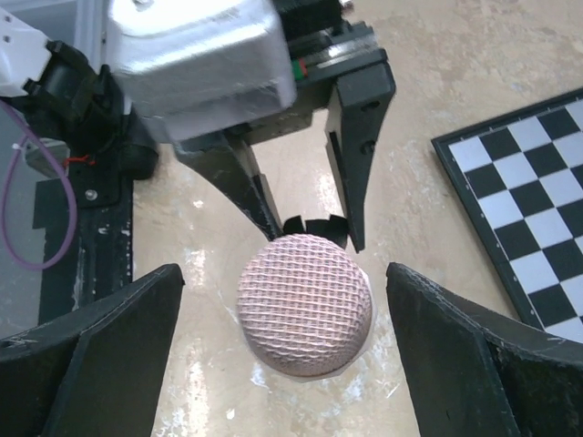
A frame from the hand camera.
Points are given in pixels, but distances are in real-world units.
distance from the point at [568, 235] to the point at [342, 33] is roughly 38.2 cm
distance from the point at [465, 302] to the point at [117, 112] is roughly 53.4 cm
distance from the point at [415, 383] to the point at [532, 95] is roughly 49.7 cm
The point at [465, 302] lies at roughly 10.2 cm from the camera.
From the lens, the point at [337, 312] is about 12.0 cm away.
